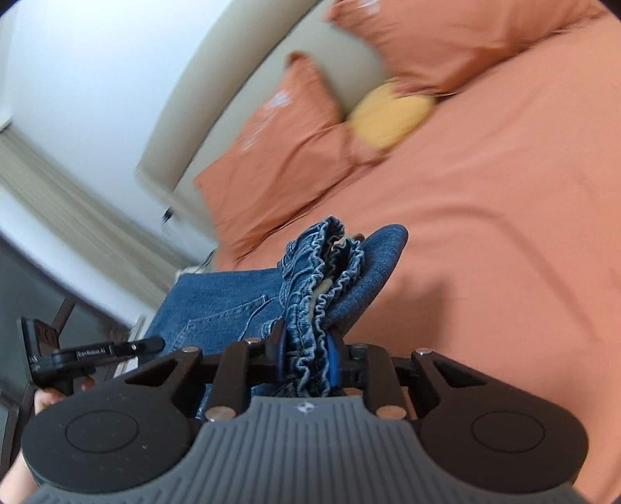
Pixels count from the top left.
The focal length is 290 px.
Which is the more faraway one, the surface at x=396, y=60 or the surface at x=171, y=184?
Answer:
surface at x=171, y=184
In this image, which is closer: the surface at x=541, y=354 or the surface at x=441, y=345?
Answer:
surface at x=541, y=354
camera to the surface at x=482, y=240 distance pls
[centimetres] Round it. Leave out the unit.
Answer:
31
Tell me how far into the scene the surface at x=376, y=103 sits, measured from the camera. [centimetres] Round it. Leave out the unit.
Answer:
67
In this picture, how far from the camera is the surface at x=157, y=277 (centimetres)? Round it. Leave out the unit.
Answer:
161
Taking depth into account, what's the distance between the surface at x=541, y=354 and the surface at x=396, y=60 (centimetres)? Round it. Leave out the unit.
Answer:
70
